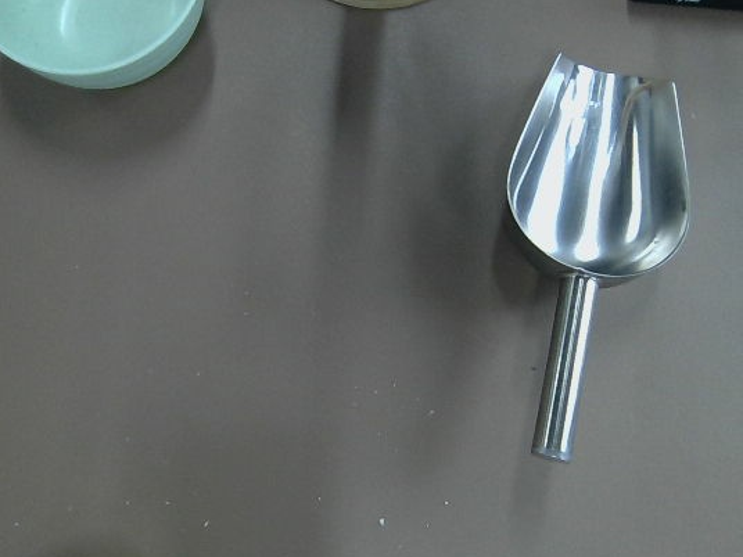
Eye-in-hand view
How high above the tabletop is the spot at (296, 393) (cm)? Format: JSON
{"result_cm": 0.0}
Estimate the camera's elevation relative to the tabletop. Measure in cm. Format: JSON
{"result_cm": 36.8}
